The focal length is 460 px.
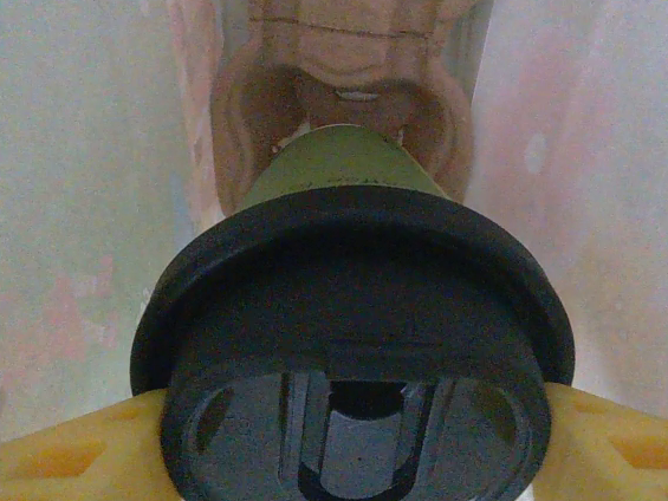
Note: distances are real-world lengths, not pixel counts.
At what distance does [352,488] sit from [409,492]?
0.011 m

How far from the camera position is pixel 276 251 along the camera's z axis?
0.299ft

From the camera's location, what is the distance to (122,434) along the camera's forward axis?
75 millimetres

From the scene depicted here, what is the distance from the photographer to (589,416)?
0.248 ft

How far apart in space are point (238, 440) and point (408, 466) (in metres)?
0.034

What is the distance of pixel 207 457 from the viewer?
0.088 m

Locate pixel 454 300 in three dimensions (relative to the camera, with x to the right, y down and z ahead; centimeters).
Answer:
(2.2, 0.9, 8.5)

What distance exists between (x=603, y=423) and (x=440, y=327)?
0.030 metres

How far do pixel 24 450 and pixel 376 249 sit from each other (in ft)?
0.218

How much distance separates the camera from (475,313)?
0.084 m

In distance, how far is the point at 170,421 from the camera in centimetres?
8.3

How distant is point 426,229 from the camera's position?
0.089 meters

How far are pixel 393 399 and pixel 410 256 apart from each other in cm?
2.8

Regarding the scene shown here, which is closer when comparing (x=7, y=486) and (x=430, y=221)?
(x=7, y=486)

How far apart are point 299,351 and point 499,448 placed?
42 millimetres

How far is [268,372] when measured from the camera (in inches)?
3.11

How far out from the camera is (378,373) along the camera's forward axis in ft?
0.254

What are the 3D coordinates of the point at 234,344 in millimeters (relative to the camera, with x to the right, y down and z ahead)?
(-17, 16, 82)

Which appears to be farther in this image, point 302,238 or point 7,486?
point 302,238

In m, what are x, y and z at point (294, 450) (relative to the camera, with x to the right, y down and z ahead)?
(-0.008, 0.040, 0.092)
